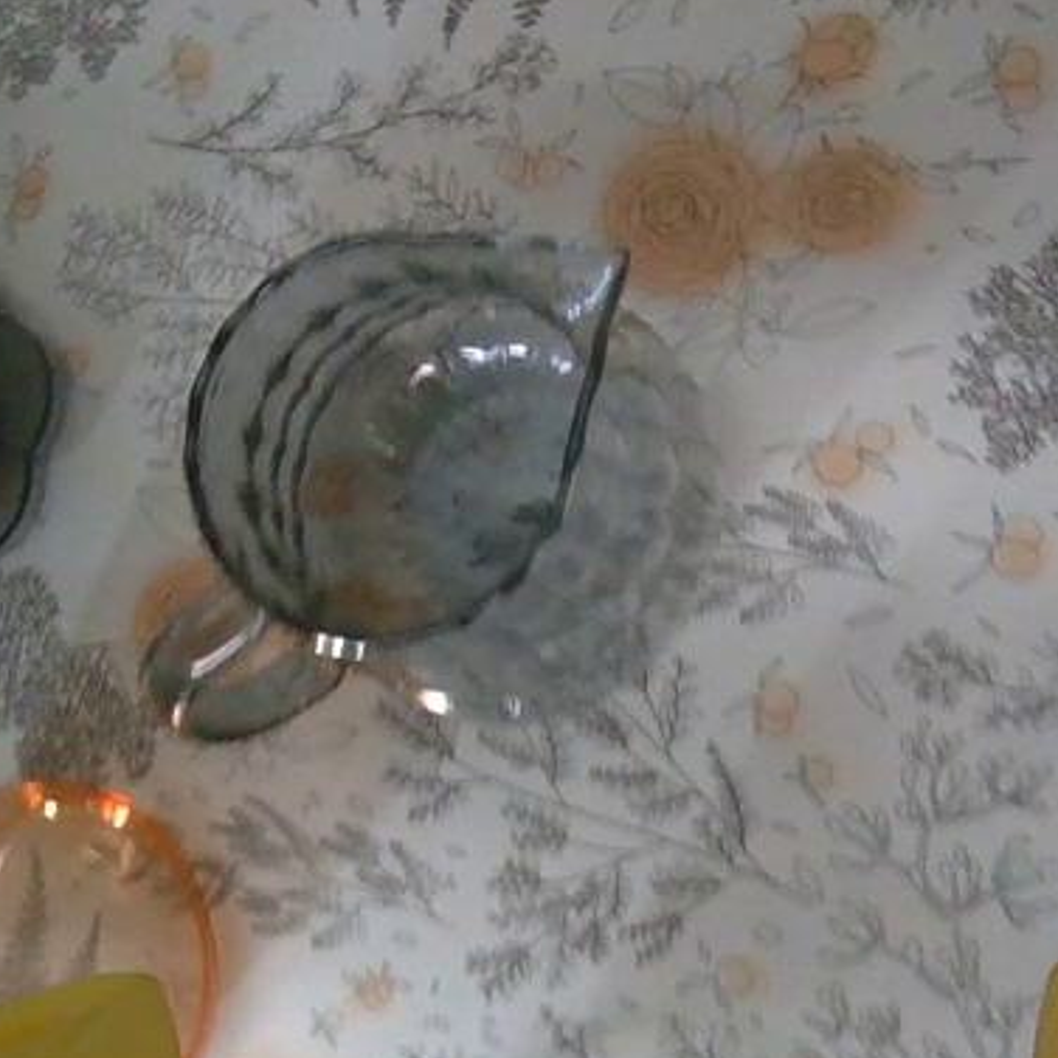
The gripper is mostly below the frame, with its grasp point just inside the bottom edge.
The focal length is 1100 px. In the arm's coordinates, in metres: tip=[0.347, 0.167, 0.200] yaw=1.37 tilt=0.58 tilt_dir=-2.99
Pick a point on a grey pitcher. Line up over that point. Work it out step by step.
Grey pitcher: pixel (417, 465)
Where the gripper would land: (764, 816)
Gap right in the image: about -0.088 m
Gap up in the image: about 0.093 m
Image right, in the arm's axes = (cos(yaw), sin(yaw)) = (cos(1.37), sin(1.37)) = (0.199, 0.980)
Image up, in the arm's axes = (-sin(yaw), cos(yaw)) = (-0.980, 0.199)
Move = gap right * image right + gap up * image up = -0.088 * (0.199, 0.980) + 0.093 * (-0.980, 0.199) = (-0.109, -0.068) m
New position = tip + move = (0.347, 0.167) + (-0.109, -0.068) = (0.238, 0.099) m
Distance to move = sqrt((-0.109)^2 + (-0.068)^2) = 0.128 m
Lined up already (within 0.02 m)? 0.128 >= 0.02, so no
